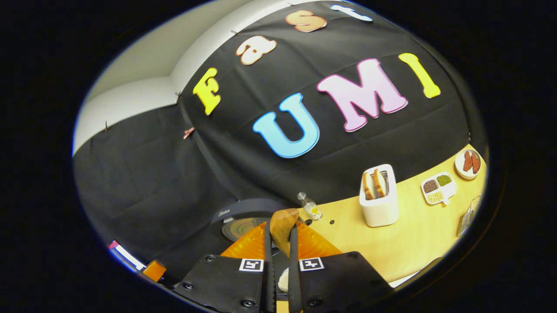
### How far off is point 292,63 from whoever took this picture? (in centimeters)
53.0 cm

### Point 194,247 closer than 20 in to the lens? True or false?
false

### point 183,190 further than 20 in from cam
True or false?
true

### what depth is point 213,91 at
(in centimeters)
72.5 cm

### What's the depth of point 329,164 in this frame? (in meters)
0.701 m

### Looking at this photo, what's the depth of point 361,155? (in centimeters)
60.9 cm

